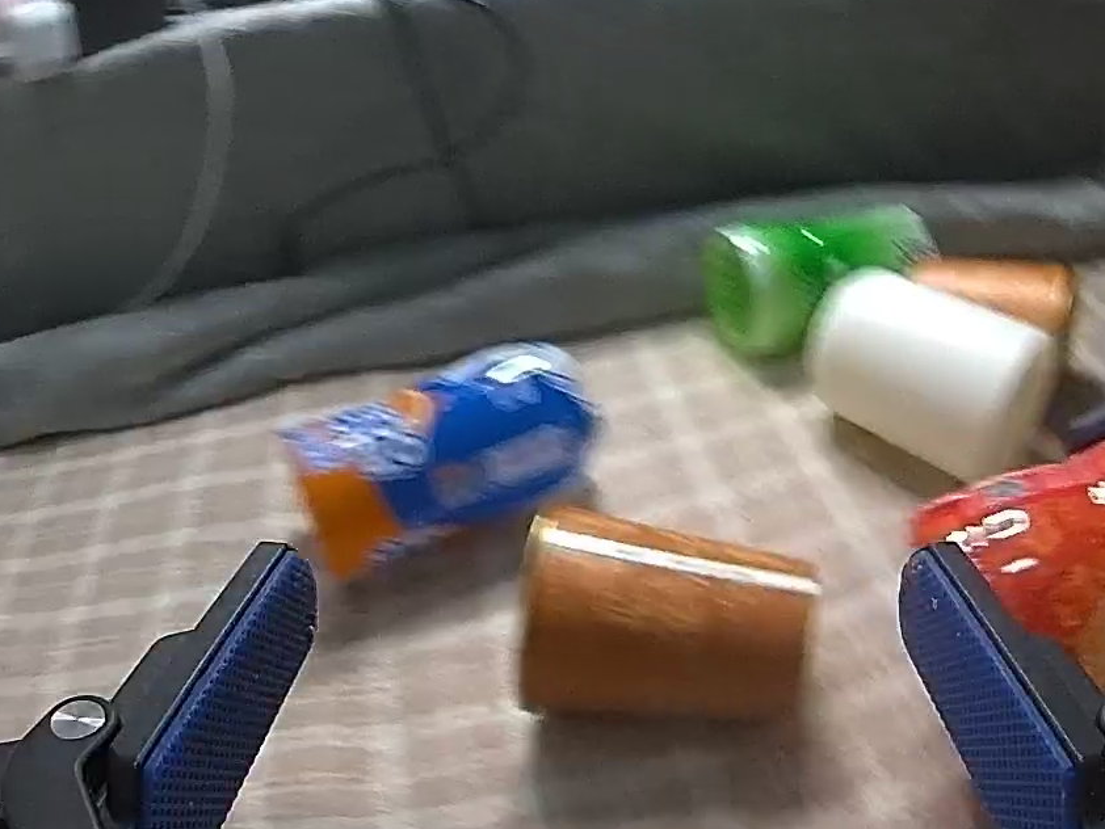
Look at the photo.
After a horizontal flip of the image, would the white cup @ 940,370 sit on the left side of the blue-orange can @ 441,455?

Yes

Suppose the blue-orange can @ 441,455 leans over sideways onto the white cup @ 940,370. Which side of the blue-orange can @ 441,455 should be propped, left or right, camera's view?

Right

